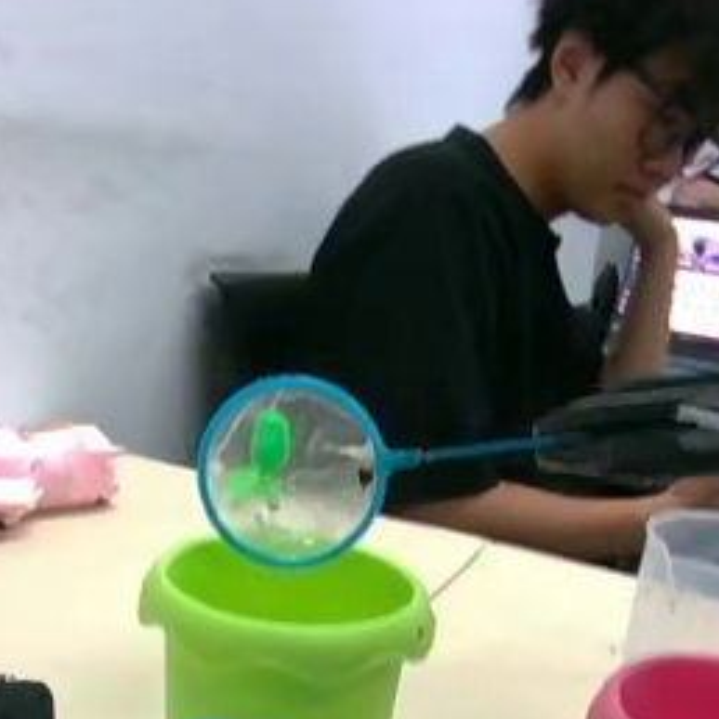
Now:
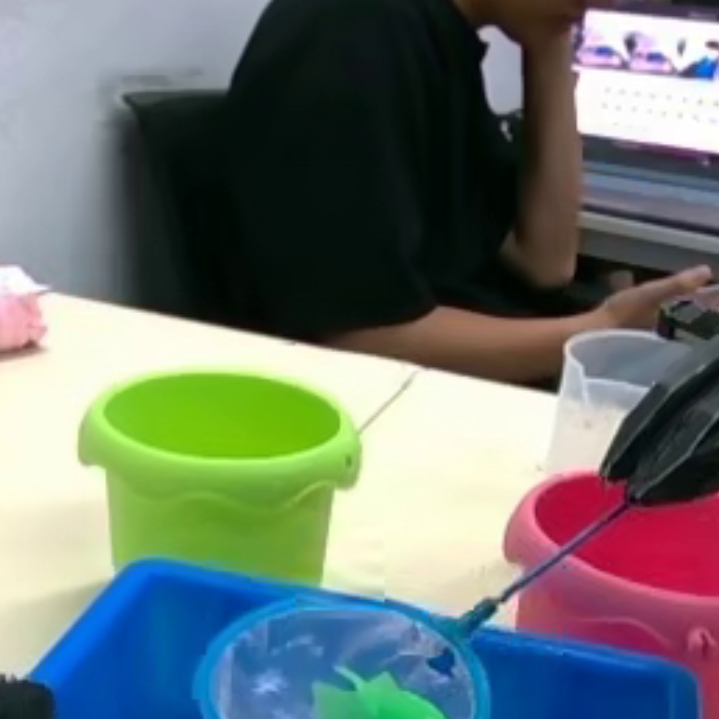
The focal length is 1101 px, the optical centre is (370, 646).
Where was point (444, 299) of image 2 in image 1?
[508, 475]
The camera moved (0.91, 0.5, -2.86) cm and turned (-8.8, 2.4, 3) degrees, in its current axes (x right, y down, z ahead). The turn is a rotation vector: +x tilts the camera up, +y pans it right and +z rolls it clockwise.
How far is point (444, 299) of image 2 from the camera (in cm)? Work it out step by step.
In image 1: (508, 475)
Lens distortion: small
Without the rotation = (508, 475) rotated by (8.8, -2.4, -3) degrees = (452, 291)
Parallax in x = 452 - 444 = 8 px, too small to triangulate
Depth ~ 114.4 cm
